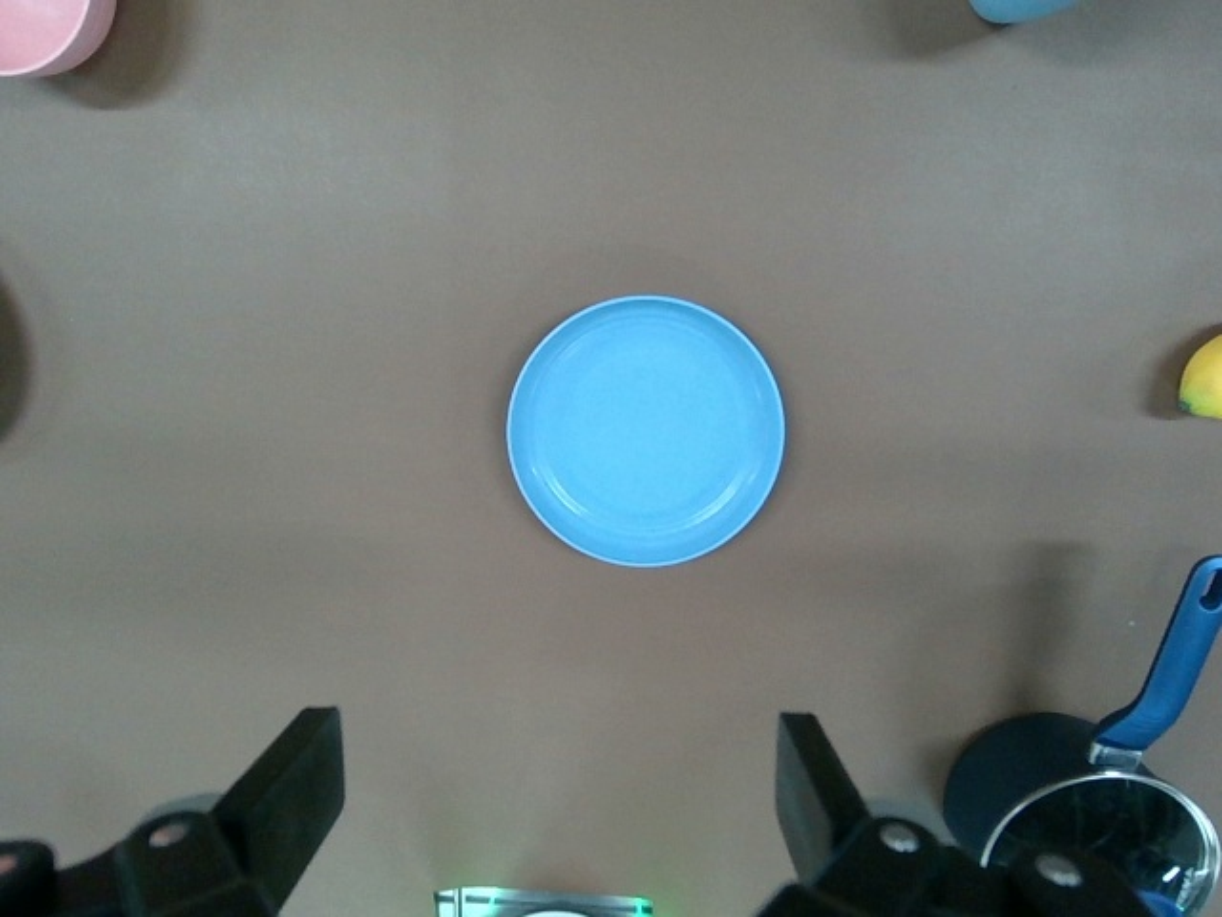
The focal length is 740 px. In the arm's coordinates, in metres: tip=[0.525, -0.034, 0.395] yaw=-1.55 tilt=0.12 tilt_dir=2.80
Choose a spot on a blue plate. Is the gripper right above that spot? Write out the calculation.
Blue plate: at (646, 415)
Going straight down, the gripper lands at: (617, 424)
Offset right in the image ≈ 0.021 m
Offset up in the image ≈ 0.007 m
Image right, in the arm's axes = (cos(yaw), sin(yaw)) = (cos(-1.55), sin(-1.55)) = (0.021, -1.000)
Image up, in the arm's axes = (-sin(yaw), cos(yaw)) = (1.000, 0.021)
Move = offset right * image right + offset up * image up = 0.021 * (0.021, -1.000) + 0.007 * (1.000, 0.021) = (0.007, -0.021) m
New position = tip + move = (0.525, -0.034) + (0.007, -0.021) = (0.532, -0.055) m
Length of the move = sqrt(0.007^2 + (-0.021)^2) = 0.022 m
Lined up (within 0.02 m)? 0.022 >= 0.02, so no
